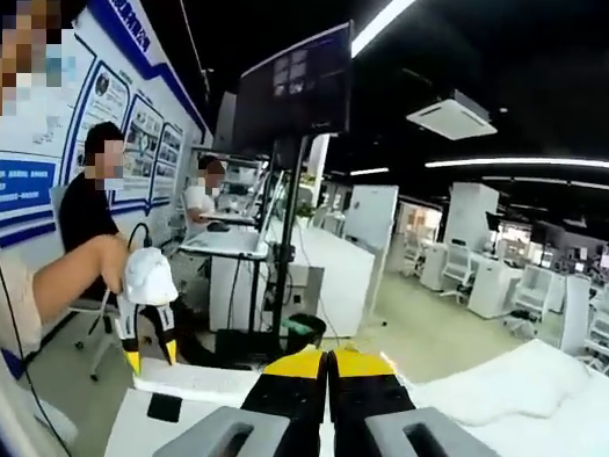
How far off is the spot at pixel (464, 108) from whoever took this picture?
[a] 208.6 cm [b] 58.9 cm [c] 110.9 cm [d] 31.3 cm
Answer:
a
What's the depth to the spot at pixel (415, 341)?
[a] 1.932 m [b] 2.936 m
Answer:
a
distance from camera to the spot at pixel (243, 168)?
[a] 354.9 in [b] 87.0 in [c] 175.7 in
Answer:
c
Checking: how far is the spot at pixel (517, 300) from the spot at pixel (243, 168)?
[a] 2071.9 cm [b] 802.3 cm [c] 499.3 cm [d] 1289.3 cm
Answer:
c
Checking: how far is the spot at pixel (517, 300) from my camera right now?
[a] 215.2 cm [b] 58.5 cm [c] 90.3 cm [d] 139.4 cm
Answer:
a
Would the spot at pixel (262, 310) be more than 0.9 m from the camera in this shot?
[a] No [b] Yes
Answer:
b
